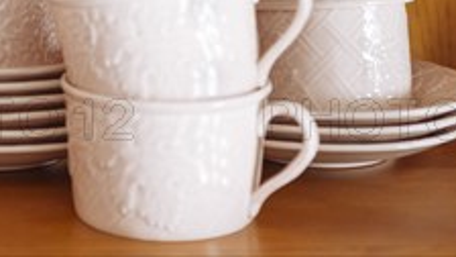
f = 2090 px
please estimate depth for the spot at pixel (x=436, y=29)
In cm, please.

114.8 centimeters.

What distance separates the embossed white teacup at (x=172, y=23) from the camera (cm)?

Somewhere near 93.6 centimeters.

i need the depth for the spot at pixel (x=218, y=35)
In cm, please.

The camera is 94.5 centimeters from the spot at pixel (x=218, y=35).

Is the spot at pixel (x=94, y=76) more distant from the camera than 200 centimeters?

No.

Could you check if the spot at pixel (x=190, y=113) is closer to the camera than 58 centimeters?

No.

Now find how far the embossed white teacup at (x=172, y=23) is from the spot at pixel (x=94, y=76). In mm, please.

It's about 45 millimeters.

